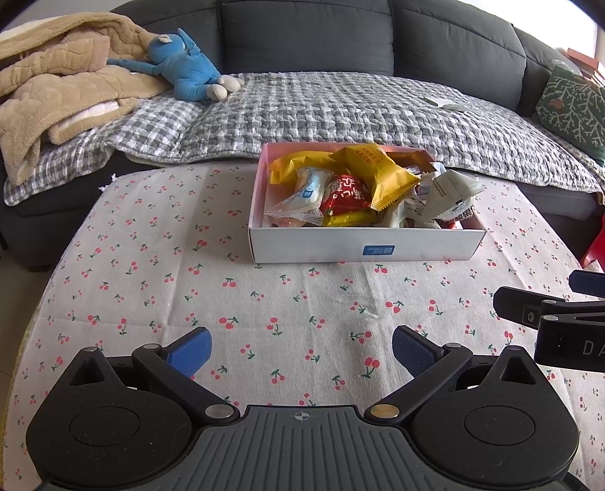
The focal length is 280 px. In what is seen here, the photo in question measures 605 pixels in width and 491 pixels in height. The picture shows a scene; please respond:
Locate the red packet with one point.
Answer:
[346, 195]

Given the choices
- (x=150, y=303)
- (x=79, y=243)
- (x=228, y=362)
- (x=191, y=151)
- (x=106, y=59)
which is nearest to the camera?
(x=228, y=362)

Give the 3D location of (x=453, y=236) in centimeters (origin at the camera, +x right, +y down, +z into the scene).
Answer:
(15.7, -2.6, 26.5)

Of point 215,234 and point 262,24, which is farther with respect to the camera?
point 262,24

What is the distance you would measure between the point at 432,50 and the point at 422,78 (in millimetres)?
118

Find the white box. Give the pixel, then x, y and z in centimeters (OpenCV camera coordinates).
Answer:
(367, 247), at (6.3, -1.3, 27.2)

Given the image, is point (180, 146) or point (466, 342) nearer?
point (466, 342)

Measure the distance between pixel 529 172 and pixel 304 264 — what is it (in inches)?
21.18

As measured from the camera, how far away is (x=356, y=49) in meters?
0.700

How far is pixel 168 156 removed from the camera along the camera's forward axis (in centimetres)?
42.1

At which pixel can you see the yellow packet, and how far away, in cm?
(378,172), 26.7 cm

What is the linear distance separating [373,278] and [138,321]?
235 millimetres

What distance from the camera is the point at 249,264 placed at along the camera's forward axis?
0.959 feet

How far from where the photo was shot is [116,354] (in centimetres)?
21.1

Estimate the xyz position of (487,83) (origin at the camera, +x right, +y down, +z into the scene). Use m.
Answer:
(0.681, -0.658, 0.720)

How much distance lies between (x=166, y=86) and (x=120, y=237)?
574mm

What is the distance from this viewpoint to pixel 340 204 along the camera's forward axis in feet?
0.923

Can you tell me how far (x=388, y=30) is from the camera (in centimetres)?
68.7

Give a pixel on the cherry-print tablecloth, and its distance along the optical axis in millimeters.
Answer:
(151,264), 286 millimeters

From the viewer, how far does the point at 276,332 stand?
240 millimetres

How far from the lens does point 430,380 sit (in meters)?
0.072
